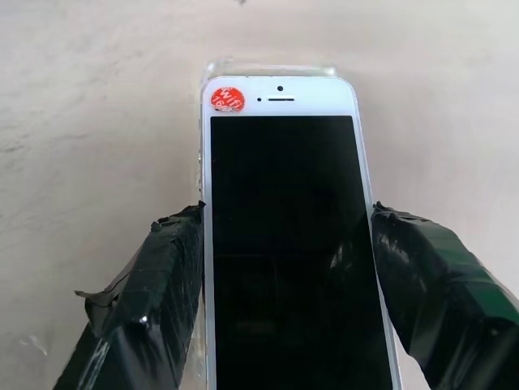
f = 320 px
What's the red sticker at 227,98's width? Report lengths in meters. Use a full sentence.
Width-wise, the red sticker at 227,98 comes in at 0.012 m.
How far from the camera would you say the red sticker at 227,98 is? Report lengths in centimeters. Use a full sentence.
From where the picture was taken, the red sticker at 227,98 is about 11.3 cm away.
